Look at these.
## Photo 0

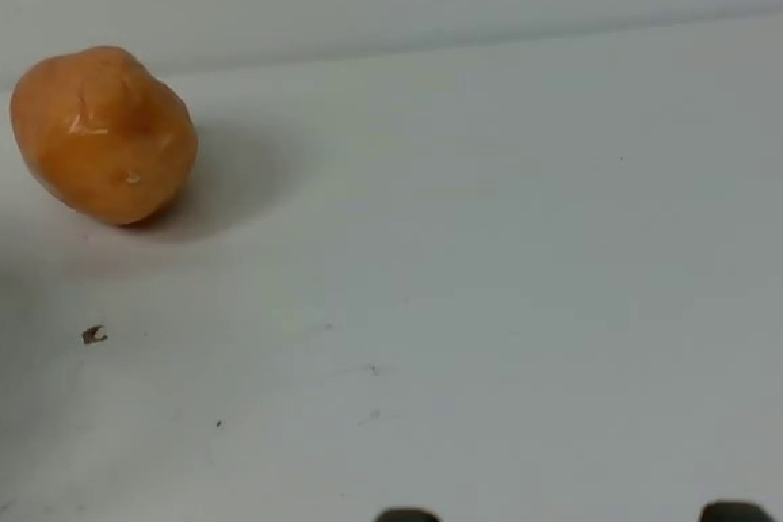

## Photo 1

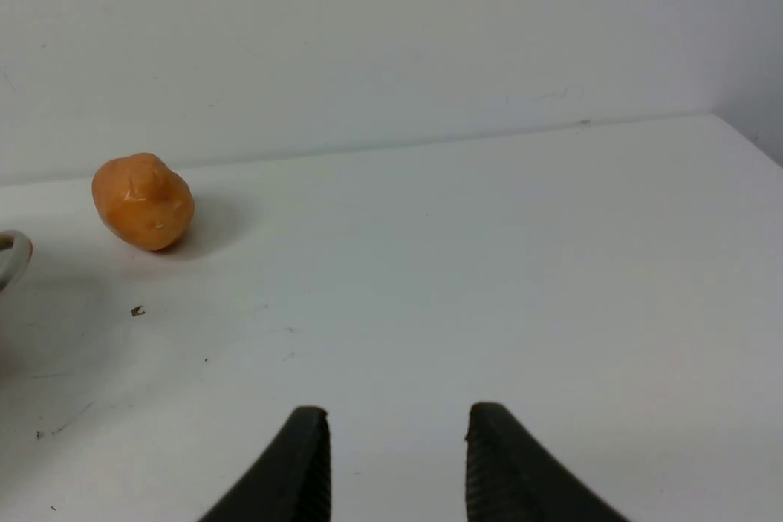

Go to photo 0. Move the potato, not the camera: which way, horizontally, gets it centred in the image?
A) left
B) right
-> B)
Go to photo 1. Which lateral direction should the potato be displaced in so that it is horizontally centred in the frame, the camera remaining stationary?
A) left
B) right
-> B)
